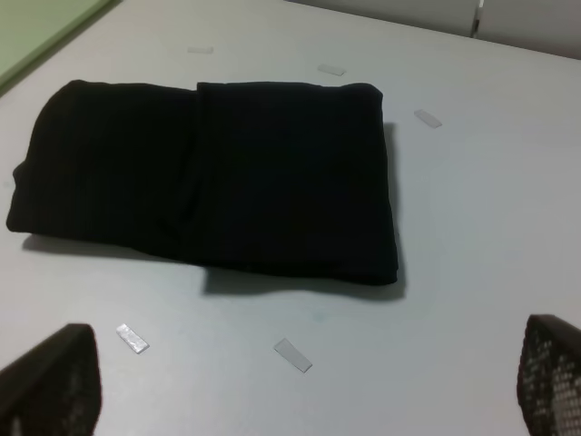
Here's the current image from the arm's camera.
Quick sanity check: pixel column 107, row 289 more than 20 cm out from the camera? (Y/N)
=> Y
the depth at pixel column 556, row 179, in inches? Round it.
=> around 20 in
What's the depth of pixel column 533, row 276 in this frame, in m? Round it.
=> around 0.44 m
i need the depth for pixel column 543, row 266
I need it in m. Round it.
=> around 0.45 m
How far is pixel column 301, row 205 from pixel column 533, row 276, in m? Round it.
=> around 0.19 m
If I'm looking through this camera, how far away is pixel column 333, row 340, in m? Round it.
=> around 0.41 m
